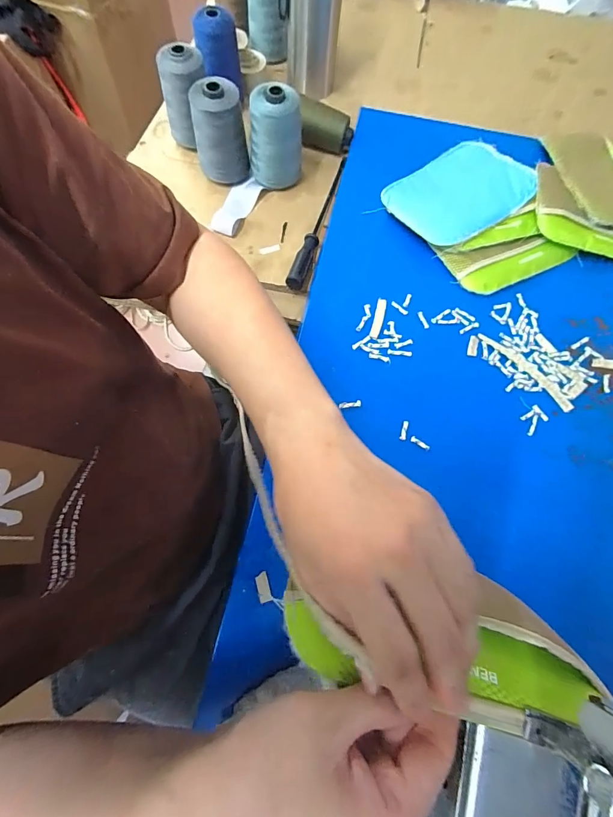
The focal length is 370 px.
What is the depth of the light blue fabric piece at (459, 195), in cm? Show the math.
Edge pixels: (380, 194), (536, 194)
Actual size across the view ≈ 22.1 cm
Apparent size = 536 - 380 = 156 px
Depth = focal length × actual size / apparent size = 370 × 22.1 / 156 = 52.4 cm
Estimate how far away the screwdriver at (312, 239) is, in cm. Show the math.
Edge pixels: (343, 157), (301, 293)
Actual size across the view ≈ 21.0 cm
Apparent size = √((343 - 301)² + (293 - 157)²) = 142 px
Depth = focal length × actual size / apparent size = 370 × 21.0 / 142 = 54.7 cm
